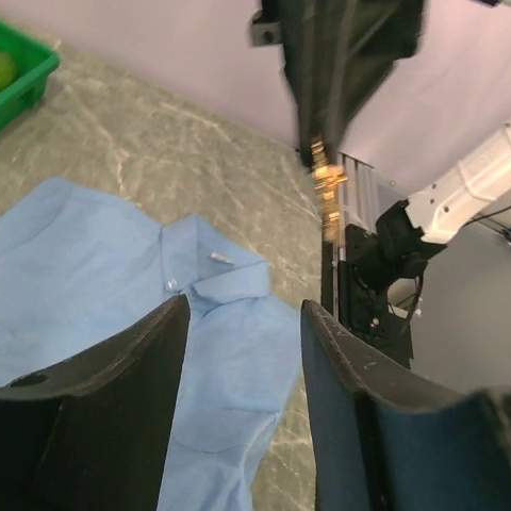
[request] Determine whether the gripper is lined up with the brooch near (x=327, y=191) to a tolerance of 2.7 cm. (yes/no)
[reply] no
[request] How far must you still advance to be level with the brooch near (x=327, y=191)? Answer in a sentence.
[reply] The brooch near (x=327, y=191) is 2.9 cm ahead.
